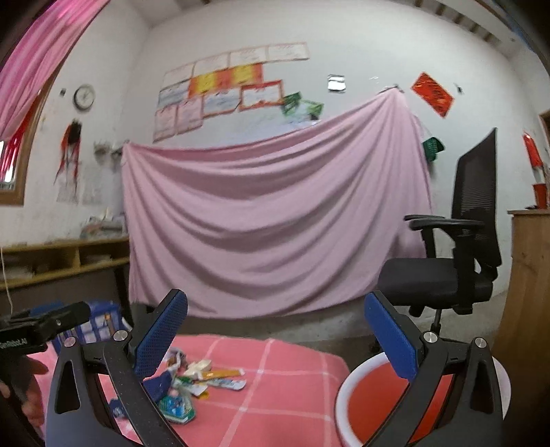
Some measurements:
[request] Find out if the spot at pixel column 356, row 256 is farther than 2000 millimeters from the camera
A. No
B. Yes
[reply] A.
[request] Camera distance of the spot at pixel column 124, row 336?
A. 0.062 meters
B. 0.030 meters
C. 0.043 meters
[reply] A.
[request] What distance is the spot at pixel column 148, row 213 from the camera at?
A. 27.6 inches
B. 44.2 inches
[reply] B.
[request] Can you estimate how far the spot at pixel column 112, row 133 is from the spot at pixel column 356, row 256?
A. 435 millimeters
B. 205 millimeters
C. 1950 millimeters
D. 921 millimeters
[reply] C.
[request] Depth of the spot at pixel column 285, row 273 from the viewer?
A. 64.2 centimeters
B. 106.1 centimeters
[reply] B.
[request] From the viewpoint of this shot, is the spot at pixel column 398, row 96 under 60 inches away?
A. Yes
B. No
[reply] A.
